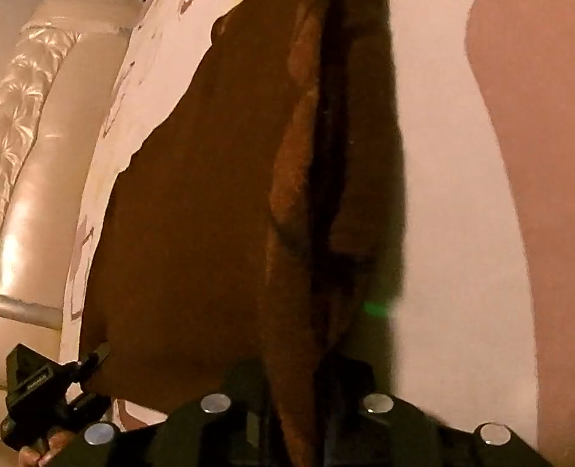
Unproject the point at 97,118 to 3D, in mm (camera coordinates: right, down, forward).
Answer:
(-753, -454, 1312)

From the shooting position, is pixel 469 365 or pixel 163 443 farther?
pixel 469 365

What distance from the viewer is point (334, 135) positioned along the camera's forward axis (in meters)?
0.125

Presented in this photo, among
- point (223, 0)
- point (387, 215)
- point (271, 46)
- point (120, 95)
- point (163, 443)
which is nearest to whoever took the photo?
point (163, 443)

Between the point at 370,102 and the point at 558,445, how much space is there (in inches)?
4.86

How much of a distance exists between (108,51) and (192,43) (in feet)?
4.411

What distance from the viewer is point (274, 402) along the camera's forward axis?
0.087 metres

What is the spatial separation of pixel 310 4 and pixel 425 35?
0.177 feet

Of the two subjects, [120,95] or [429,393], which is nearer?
[429,393]

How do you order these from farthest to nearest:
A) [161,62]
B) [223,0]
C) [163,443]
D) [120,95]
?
[120,95]
[161,62]
[223,0]
[163,443]

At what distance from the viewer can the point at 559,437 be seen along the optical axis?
6.1cm

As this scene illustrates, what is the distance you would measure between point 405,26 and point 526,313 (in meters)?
0.118

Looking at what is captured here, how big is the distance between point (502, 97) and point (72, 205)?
1.356 metres

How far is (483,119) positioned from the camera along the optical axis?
0.098 m

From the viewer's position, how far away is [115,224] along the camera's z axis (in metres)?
0.415

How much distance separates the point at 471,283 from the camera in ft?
0.303

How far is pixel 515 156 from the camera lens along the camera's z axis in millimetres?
88

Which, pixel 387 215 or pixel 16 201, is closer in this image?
pixel 387 215

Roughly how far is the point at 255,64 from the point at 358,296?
0.163 meters

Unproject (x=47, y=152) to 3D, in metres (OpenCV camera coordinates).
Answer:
(-0.904, -0.304, 1.194)

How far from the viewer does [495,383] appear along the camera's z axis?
0.261 feet

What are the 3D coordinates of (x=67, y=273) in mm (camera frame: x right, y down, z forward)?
(-724, 130, 1092)

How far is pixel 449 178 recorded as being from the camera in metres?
0.105
